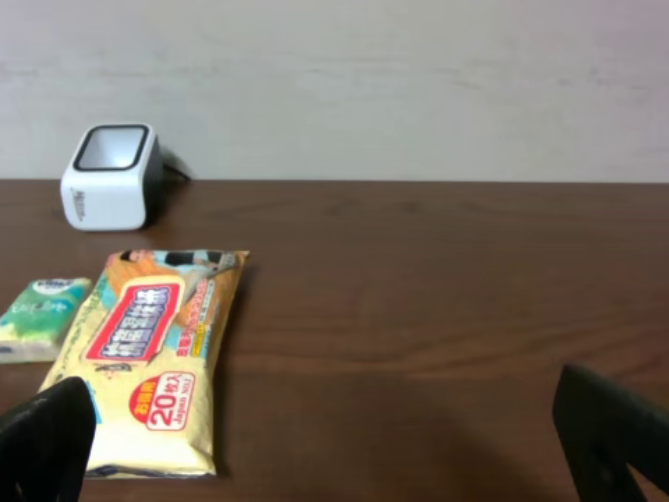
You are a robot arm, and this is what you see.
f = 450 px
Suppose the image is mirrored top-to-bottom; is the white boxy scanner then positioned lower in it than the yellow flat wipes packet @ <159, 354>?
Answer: Yes
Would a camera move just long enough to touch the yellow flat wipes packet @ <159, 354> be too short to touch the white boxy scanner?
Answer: Yes
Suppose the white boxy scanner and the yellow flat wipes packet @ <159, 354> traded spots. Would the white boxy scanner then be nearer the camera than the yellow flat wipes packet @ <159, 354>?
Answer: Yes
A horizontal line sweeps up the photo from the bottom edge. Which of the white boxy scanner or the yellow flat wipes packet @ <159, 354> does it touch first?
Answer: The yellow flat wipes packet
